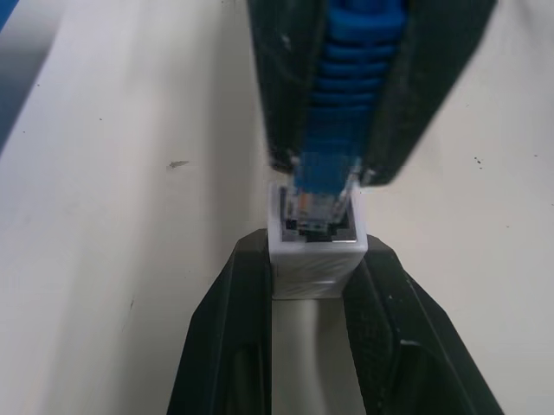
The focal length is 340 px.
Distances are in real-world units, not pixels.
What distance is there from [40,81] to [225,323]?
5.24 inches

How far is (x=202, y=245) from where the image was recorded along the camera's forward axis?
0.104 meters

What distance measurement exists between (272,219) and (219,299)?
0.067ft

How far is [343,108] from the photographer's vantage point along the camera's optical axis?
4.9 cm

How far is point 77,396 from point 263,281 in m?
0.061

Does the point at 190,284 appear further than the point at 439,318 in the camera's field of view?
Yes

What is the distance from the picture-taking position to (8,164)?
4.59 inches

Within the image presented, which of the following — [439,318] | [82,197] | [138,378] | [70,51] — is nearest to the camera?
[439,318]

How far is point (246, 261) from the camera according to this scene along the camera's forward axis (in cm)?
7.5

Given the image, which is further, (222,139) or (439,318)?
(222,139)

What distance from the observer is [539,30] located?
154 mm

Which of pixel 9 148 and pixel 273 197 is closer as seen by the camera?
pixel 273 197

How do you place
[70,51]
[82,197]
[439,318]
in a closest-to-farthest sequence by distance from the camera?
[439,318] < [82,197] < [70,51]

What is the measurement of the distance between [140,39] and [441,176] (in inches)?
5.23

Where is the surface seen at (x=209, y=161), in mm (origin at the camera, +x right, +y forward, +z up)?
(-23, 119, 17)

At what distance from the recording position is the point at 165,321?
3.71 inches

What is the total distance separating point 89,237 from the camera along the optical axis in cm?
10.5

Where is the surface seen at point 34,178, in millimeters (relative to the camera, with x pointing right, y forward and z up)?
(-82, 114, 10)

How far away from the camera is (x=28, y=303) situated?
0.315ft

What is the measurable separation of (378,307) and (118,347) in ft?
0.230

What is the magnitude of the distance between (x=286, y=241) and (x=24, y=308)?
0.080 meters

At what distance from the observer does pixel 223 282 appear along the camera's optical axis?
0.071 meters

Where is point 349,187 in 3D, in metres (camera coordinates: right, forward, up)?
(0.013, 0.060, 0.004)
